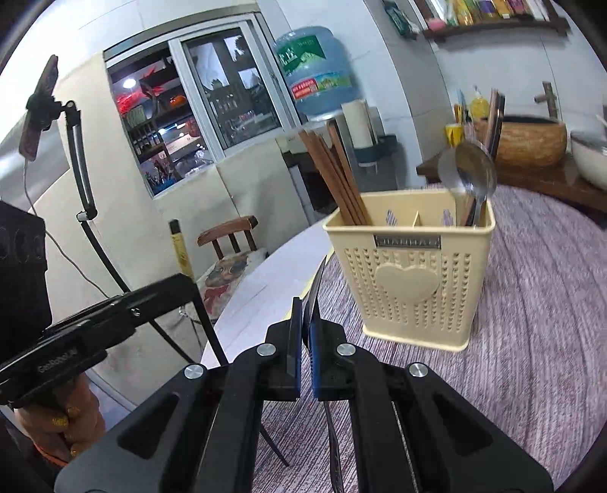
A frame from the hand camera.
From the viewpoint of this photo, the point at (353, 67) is 74.4 centimeters away.
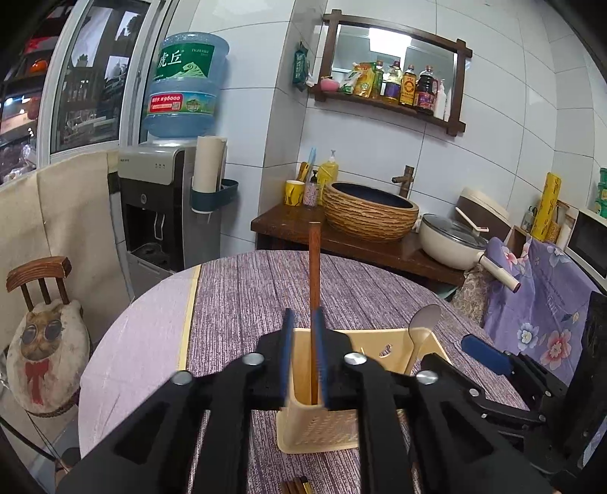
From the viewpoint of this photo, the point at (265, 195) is 85.6 centimeters away.
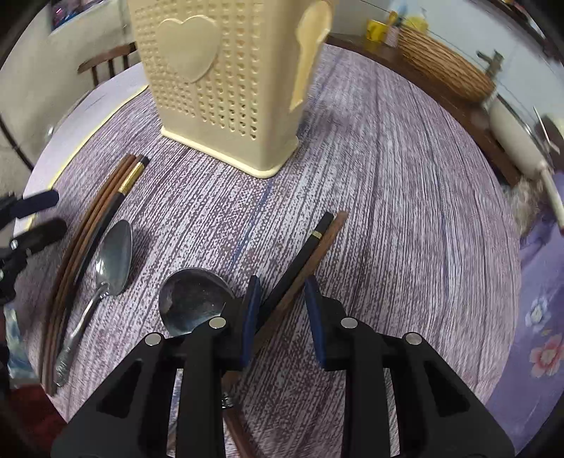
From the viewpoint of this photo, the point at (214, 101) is 11.9 centimeters away.
